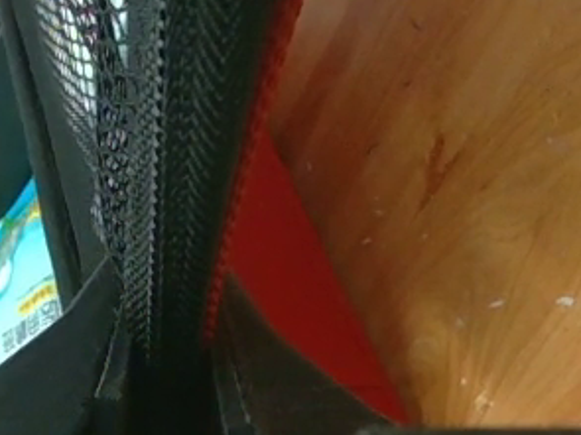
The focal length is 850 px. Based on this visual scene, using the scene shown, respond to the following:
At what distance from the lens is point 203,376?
104mm

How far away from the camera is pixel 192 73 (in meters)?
0.083

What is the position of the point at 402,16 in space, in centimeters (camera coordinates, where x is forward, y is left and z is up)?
(27.4, -3.5, 6.4)

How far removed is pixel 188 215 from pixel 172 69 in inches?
0.68

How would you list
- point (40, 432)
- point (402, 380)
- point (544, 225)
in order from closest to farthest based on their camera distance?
point (40, 432), point (544, 225), point (402, 380)

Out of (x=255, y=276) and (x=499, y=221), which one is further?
(x=255, y=276)

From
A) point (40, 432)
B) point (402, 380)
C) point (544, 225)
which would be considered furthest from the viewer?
point (402, 380)

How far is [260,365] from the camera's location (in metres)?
0.096

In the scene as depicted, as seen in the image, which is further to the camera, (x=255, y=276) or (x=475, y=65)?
(x=255, y=276)

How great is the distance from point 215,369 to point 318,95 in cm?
22.0

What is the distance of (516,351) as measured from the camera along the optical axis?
23.6 cm

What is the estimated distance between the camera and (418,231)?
266 mm

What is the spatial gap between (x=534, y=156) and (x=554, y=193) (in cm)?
1.2

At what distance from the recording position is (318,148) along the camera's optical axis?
30.6 centimetres

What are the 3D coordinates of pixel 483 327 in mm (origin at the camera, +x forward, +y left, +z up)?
(246, -52, -30)

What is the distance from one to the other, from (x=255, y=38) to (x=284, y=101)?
24.3 centimetres

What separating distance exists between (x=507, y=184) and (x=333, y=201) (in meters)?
0.072

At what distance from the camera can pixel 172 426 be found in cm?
10.9

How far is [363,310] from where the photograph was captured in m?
0.284

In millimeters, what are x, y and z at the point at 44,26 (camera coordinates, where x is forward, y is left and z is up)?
(222, 67, 52)

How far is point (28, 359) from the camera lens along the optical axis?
0.305 ft
